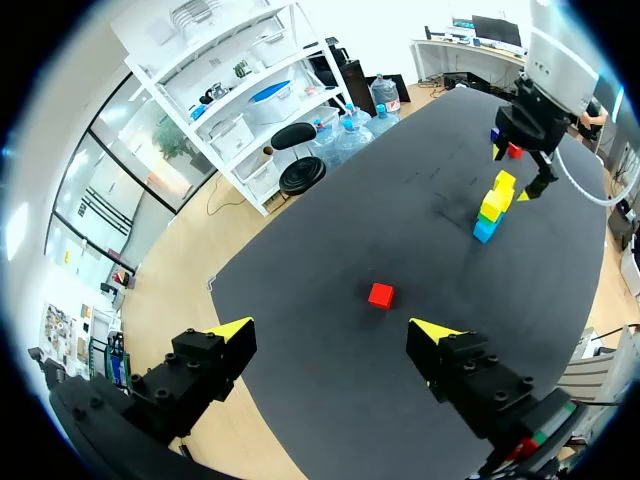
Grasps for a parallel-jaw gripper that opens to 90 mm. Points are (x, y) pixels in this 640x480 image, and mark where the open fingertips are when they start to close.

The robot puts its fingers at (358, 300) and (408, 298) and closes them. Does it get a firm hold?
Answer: Yes

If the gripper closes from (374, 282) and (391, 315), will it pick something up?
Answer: Yes

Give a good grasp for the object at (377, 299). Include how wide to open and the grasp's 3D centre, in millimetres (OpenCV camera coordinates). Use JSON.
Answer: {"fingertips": [[367, 295], [398, 302]], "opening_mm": 53, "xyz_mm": [83, 86, 318]}

